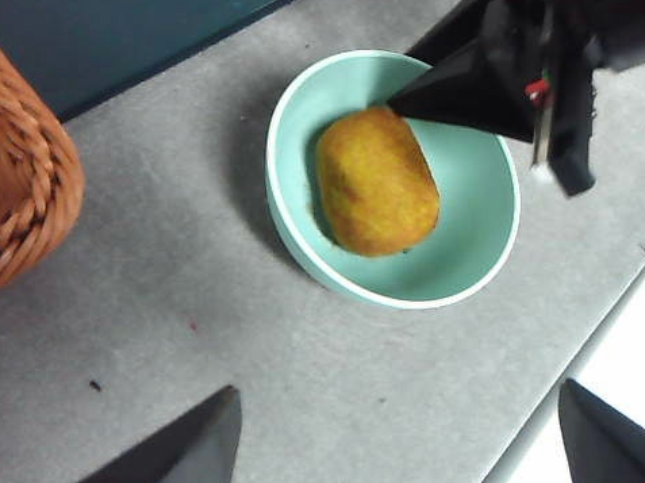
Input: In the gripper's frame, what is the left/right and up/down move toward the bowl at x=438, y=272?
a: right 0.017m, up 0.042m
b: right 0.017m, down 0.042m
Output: b: right 0.017m, down 0.042m
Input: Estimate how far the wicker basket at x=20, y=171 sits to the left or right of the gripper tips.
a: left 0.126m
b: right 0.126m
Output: a: left 0.126m
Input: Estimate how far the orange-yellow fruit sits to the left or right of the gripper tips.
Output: Left 0.011m.
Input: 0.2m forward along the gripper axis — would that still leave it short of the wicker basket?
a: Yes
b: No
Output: b: No
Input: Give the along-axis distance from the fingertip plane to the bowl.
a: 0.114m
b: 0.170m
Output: b: 0.170m
